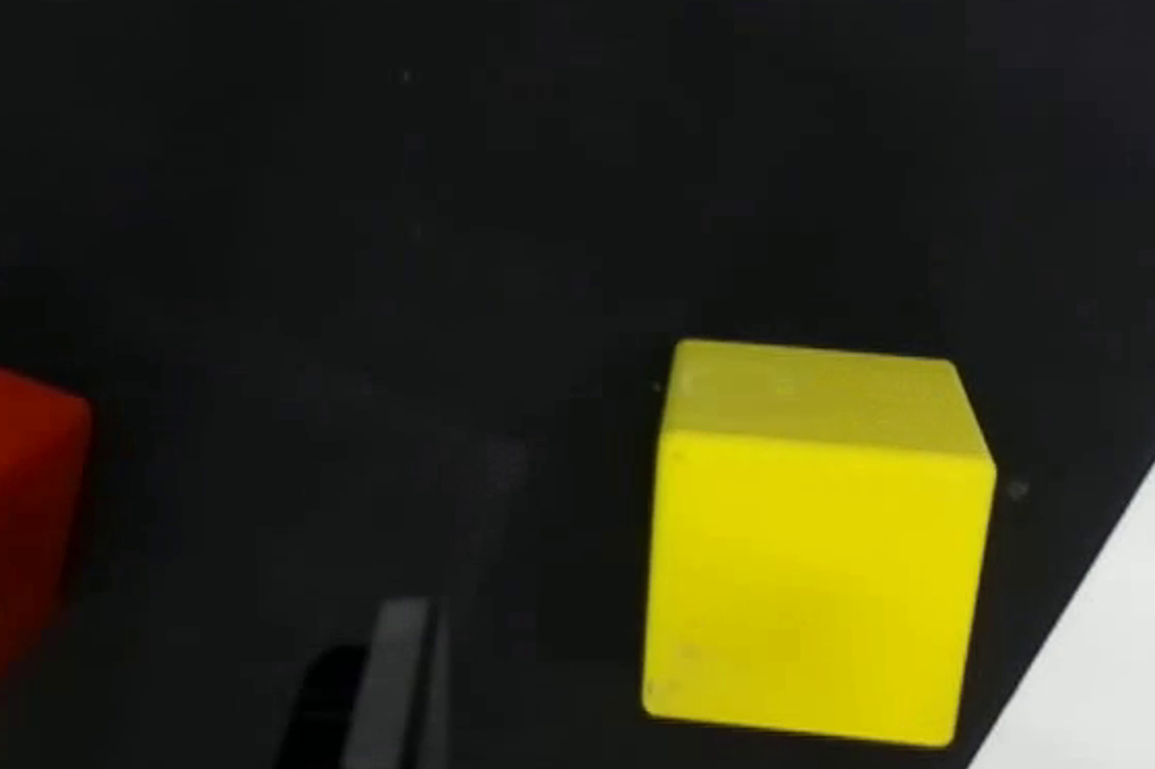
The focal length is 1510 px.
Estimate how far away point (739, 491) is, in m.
0.223
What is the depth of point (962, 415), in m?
0.236
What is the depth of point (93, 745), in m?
0.337
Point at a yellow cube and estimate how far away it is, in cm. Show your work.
Pixel: (821, 487)
Edge pixels: (652, 522), (980, 559)
Apparent size = √((980 − 652)² + (559 − 522)²) = 330 px
Real size ≈ 4.8 cm
Depth = focal length × real size ÷ apparent size = 1510 × 4.8 ÷ 330 = 22.0 cm
